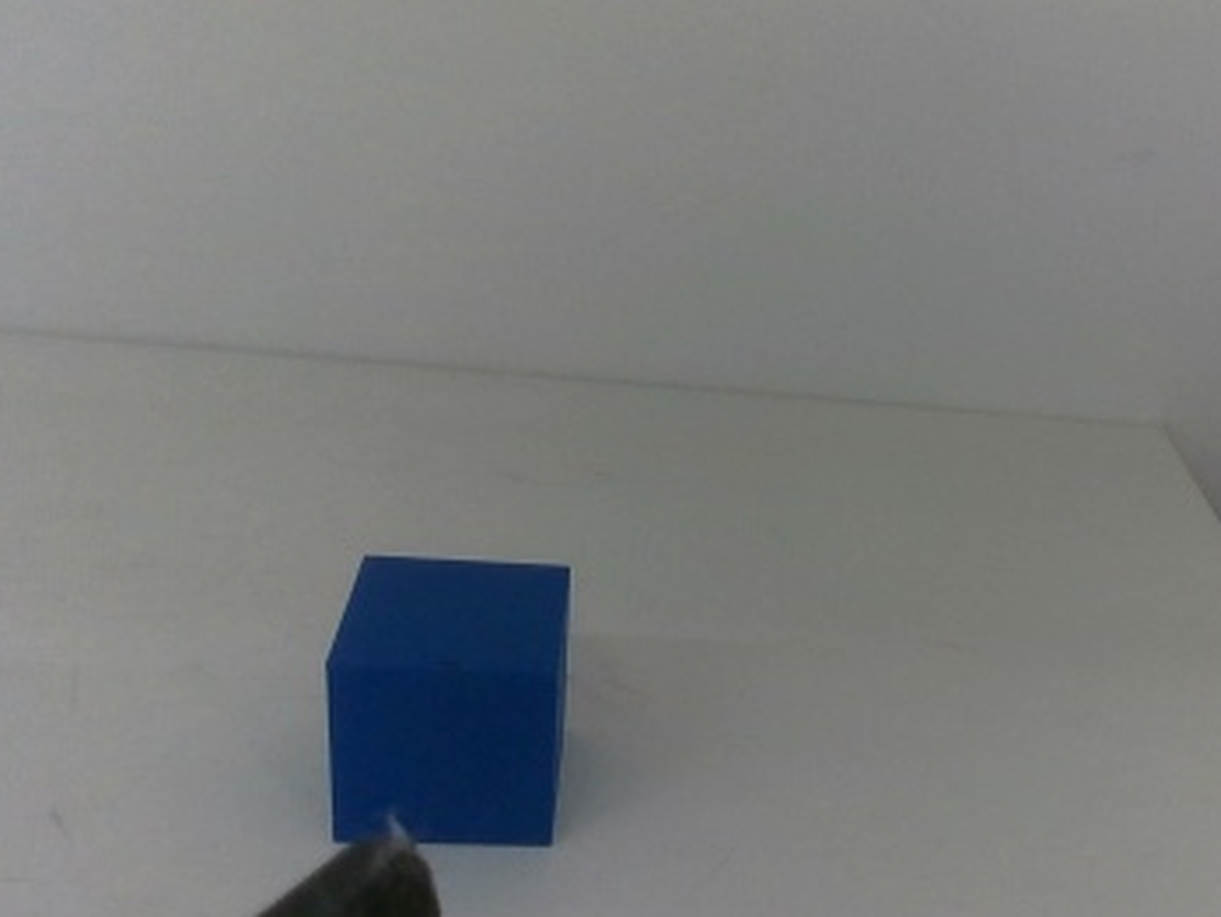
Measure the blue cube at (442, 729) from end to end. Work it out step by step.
Physical size ~ 7.0 cm
Edge pixels: (438, 842), (450, 562)
Apparent size = sqrt((450 - 438)**2 + (842 - 562)**2) = 280 px
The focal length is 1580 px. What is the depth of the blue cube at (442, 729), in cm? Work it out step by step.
Depth = focal length * physical size / apparent size = 1580 * 7.0 / 280 = 39.5 cm
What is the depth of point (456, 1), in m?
0.582
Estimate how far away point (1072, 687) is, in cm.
48.3
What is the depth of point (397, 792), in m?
0.374
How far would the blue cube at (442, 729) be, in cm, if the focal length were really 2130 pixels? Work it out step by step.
Depth = focal length * physical size / apparent size = 2130 * 7.0 / 280 = 53.2 cm
